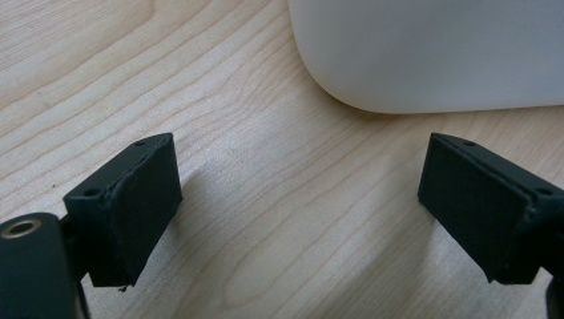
Give me the range from the camera to pixel (180, 238).
A) 5.9 centimeters
B) 18.4 centimeters
C) 32.6 centimeters
D) 10.4 centimeters

D)

Depth order question: does pixel (302, 241) come after pixel (498, 225) going away from the camera?
A) Yes
B) No

A)

Can you tell how far pixel (84, 113) is from the camera?
A) 7.0 centimeters
B) 4.2 centimeters
C) 11.6 centimeters
D) 2.5 centimeters

C)

I'd like the distance from the camera to pixel (165, 190).
A) 12.4 centimeters
B) 8.6 centimeters

B)

From the camera, how far is pixel (89, 89)?
A) 12.0 centimeters
B) 6.9 centimeters

A)

How far would I have to move to get from pixel (302, 241) to pixel (298, 223) in a straight line?

0.6 centimeters.

Camera-to-pixel (298, 223) range?
A) 21.3 centimeters
B) 10.8 centimeters

B)

Could you tell me how far apart pixel (84, 113) and pixel (165, 190) really are?
A) 12.1 centimeters
B) 6.1 centimeters

B)

